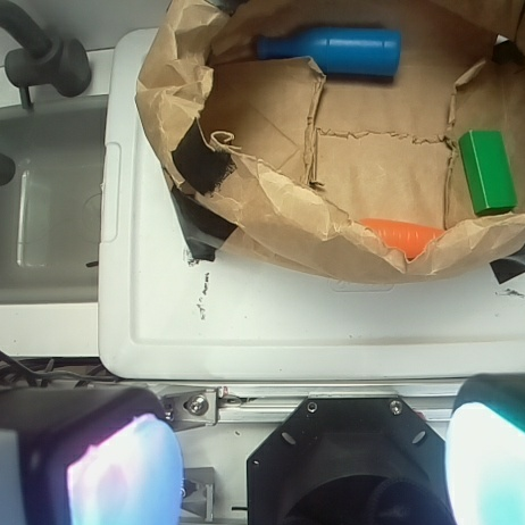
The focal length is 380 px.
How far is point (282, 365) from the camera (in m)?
0.28
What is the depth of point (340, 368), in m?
0.28
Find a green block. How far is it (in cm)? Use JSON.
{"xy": [485, 164], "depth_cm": 26.8}
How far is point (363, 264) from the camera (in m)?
0.18
